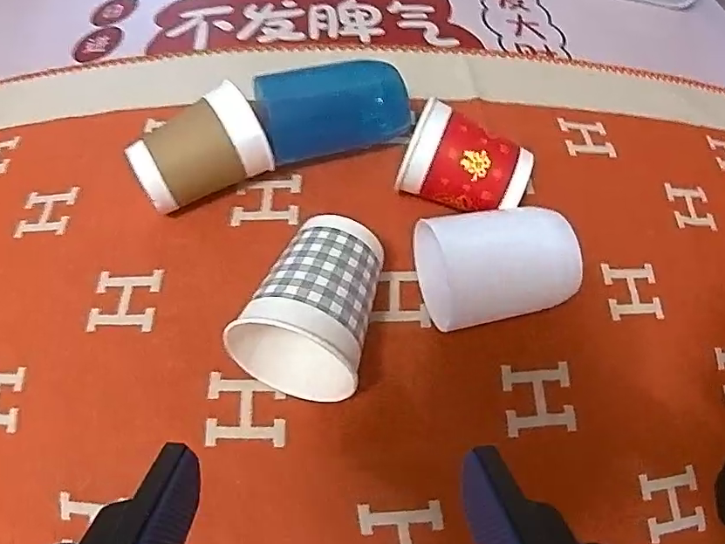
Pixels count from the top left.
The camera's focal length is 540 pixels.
[request] To correct an aim that landed on the red cup @ (460, 167) when the checkered cup @ (300, 332) was the target, which way in the image should it move, right or left?
[reply] Left.
[request] Looking from the camera, where would a wedge on the brown cup @ (213, 147) stop it from drifting sideways into the white cup @ (509, 261), right or left?
[reply] Right.
[request] If this photo were printed on thin paper and viewed through the back against a light, would the red cup @ (460, 167) appear to the left or right of the brown cup @ (213, 147)?
[reply] Left.
[request] Facing the camera, which way do I nudge the white cup @ (509, 261) so it gets nearer the checkered cup @ (300, 332), my right or left?
[reply] Right.
